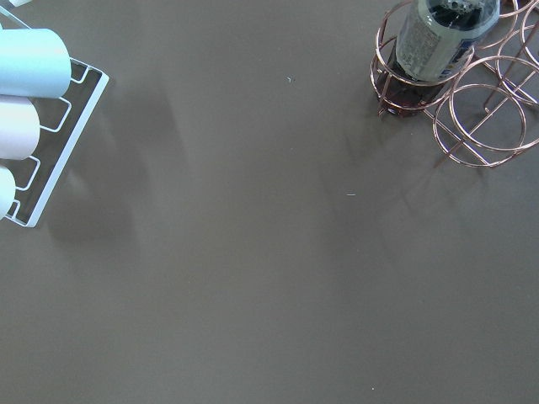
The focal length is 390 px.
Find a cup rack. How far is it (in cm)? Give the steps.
Pixel: (64, 115)
Endpoints: (5, 217), (83, 62)
Size in pixels = √((83 - 5)² + (217 - 62)²) = 174 px
True size ≈ 23.1 cm
Depth = focal length × true size / size in pixels = 390 × 23.1 / 174 = 51.8 cm
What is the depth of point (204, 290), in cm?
46.9
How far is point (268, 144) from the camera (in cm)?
48.1
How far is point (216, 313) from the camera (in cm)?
46.3
